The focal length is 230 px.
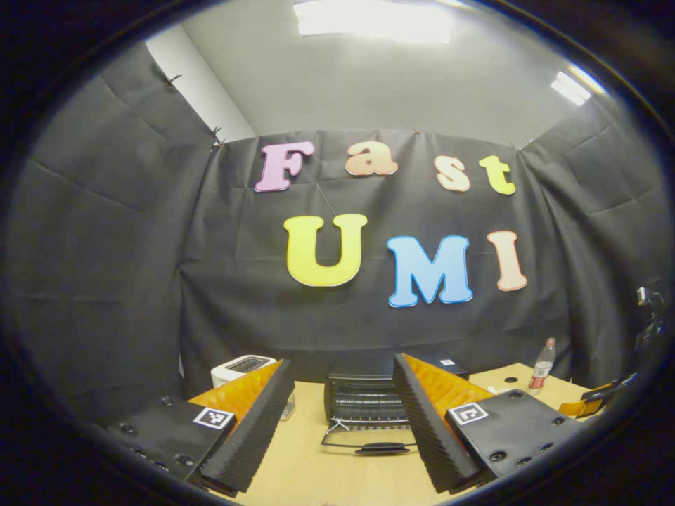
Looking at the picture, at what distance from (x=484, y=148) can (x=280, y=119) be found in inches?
99.89

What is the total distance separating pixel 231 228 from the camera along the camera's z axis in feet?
3.289

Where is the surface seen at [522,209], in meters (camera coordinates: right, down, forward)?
(1.047, -0.290, 0.935)

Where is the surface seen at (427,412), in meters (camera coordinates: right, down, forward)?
(0.040, 0.080, 0.070)

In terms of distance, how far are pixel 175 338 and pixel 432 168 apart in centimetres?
158.9

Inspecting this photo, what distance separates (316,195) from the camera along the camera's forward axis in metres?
1.053

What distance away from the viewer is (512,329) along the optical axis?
73.3 centimetres

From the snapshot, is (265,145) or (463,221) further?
(265,145)

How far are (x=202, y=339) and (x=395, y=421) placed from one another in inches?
34.85

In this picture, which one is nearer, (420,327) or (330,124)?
(420,327)

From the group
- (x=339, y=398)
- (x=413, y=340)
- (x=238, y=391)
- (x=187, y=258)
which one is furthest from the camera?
(x=187, y=258)

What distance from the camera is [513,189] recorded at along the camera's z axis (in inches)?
38.68

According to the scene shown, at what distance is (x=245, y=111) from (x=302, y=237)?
2781 mm

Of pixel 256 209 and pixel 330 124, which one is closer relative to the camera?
pixel 256 209

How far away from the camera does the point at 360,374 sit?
1.590 ft

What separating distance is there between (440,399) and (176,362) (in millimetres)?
1089

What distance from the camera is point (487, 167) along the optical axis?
1047 millimetres

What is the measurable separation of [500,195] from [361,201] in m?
0.808

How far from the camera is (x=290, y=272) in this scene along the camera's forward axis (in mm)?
906

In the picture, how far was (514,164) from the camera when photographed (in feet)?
3.417

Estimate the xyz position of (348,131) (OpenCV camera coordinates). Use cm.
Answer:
(7.0, -88.8, 124.7)

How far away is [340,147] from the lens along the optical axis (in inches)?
46.38

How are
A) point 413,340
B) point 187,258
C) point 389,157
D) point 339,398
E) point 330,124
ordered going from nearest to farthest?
point 339,398 → point 413,340 → point 187,258 → point 389,157 → point 330,124
